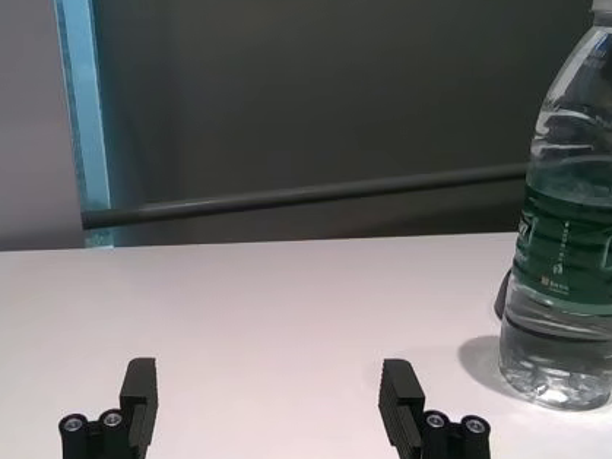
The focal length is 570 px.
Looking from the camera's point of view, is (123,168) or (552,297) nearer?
(552,297)

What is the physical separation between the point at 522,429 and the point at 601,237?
107 mm

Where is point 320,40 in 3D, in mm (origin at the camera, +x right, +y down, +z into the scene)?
(21, -281, 851)

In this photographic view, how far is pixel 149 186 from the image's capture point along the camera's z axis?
864mm

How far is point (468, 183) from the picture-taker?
35.31 inches

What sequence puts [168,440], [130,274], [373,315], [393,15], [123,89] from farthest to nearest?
[393,15] > [123,89] > [130,274] > [373,315] > [168,440]

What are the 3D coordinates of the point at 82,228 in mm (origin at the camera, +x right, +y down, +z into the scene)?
(-222, -1, 549)

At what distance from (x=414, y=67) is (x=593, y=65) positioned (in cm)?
65.5

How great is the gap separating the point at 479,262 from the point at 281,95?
0.470m

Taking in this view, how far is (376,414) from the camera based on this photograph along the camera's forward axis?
31.9 cm

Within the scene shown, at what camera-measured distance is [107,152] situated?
2.710 feet

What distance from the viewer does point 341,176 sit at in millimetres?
944

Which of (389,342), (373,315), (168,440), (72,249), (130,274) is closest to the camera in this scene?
(168,440)

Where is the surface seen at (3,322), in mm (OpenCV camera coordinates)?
(-215, 66, 386)

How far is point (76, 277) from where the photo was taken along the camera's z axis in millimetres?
453

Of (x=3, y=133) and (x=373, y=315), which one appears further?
(x=3, y=133)

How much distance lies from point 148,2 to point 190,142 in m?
0.208

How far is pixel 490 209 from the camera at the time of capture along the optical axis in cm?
101.0

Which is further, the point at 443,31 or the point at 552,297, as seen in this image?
the point at 443,31

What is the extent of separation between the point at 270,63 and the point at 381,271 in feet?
1.552

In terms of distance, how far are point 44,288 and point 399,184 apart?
1.866 ft

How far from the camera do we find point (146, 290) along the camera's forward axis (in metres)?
0.436

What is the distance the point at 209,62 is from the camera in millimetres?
817
